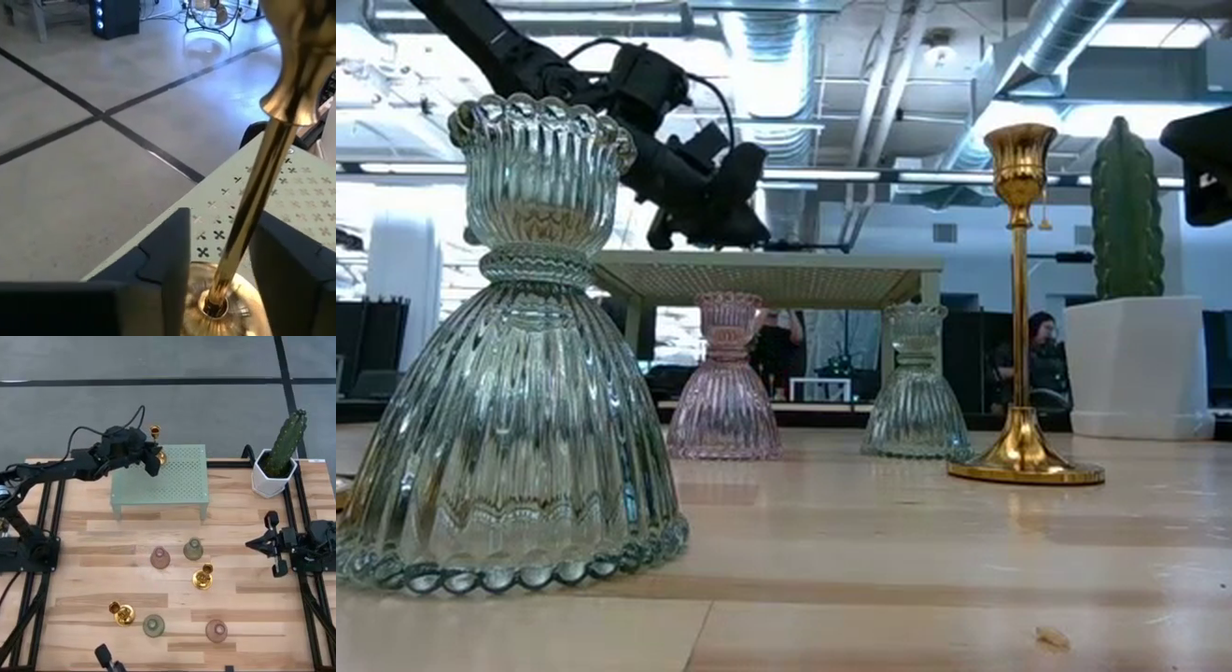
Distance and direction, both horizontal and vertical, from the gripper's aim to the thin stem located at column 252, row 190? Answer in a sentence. The end effector points straight at the thin stem located at column 252, row 190 after shifting 0.005 metres right and 0.024 metres up.
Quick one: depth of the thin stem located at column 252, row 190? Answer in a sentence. From the lens, the thin stem located at column 252, row 190 is about 0.077 metres away.
